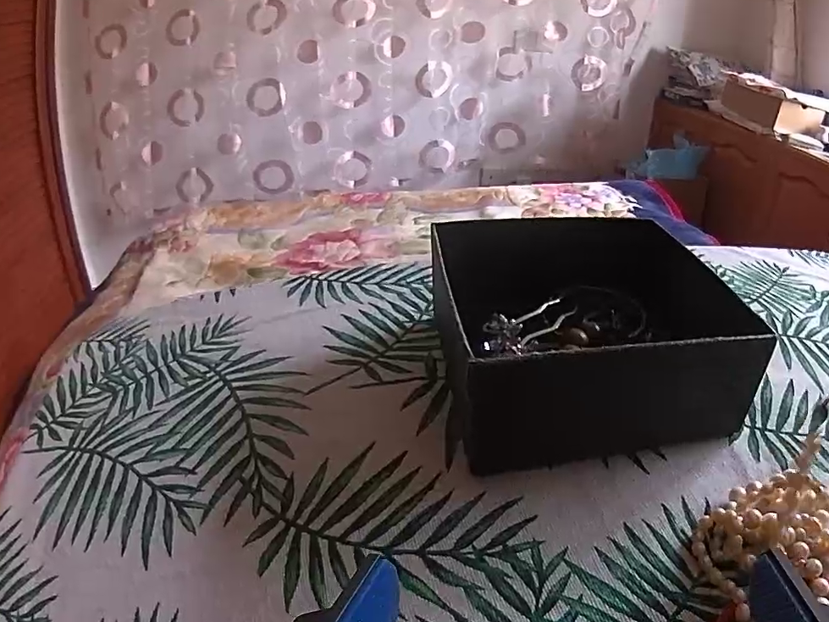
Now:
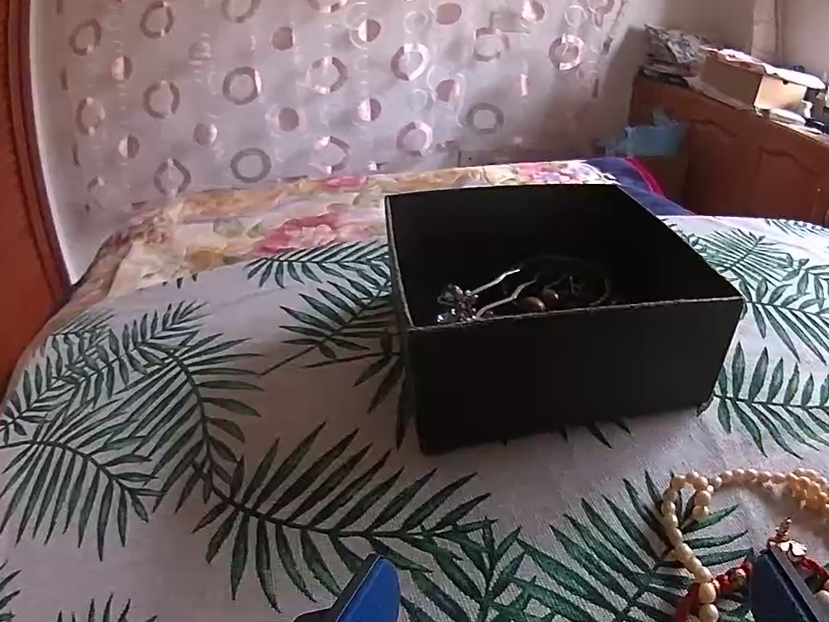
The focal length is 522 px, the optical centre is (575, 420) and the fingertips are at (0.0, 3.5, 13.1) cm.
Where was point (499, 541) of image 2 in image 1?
[547, 561]
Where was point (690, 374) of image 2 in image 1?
[723, 407]
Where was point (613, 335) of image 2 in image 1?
[652, 370]
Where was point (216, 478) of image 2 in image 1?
[265, 493]
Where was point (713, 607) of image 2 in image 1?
out of view
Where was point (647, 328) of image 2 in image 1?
[684, 363]
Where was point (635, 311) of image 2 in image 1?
[676, 348]
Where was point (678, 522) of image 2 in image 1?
[712, 546]
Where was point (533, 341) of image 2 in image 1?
[578, 374]
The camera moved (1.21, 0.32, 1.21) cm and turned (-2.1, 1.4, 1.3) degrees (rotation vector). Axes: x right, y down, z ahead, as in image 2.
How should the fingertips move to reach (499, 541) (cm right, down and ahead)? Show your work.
In image 1: (547, 561)
Lens distortion: small
Without the rotation = (547, 561) rotated by (2.1, -1.4, -1.3) degrees = (537, 542)
Parallax in x = 537 − 499 = 38 px
Pixels from centre = 537 − 575 = -38 px
Depth = (focal length × move right − pixels from centre × move ahead) ÷ parallax = (522 × 1.21 − (-38) × 1.21) ÷ 38 = (631.62 − (-45.98)) ÷ 38 = 677.6 ÷ 38 = 17.8 cm
Right of the camera = (x − centre x) × depth ÷ focal length = (499 − 575) × 17.8 ÷ 522 = -2.6 cm
Down from the camera = (y − centre y) × depth ÷ focal length = (541 − 420) × 17.8 ÷ 522 = 4.1 cm
Offset = (right, down, depth) − fingertips = (-2.6, 4.1, 17.8) − (0.0, 3.5, 13.1) = (-2.6, 0.6, 4.7) cm
Would the fingertips close on that exact spot? no
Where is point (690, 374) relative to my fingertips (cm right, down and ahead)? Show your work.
In image 1: (723, 407)
Lens distortion: too large to triangulate
Estimated depth ≈ 21.4 cm
Right of the camera = (x − centre x) × depth ÷ focal length = (690 − 575) × 21.4 ÷ 522 = 4.7 cm
Down from the camera = (y − centre y) × depth ÷ focal length = (374 − 420) × 21.4 ÷ 522 = -1.9 cm
Offset = (right, down, depth) − fingertips = (4.7, -1.9, 21.4) − (0.0, 3.5, 13.1) = (4.7, -5.4, 8.3) cm
Would the fingertips close on that exact spot? no
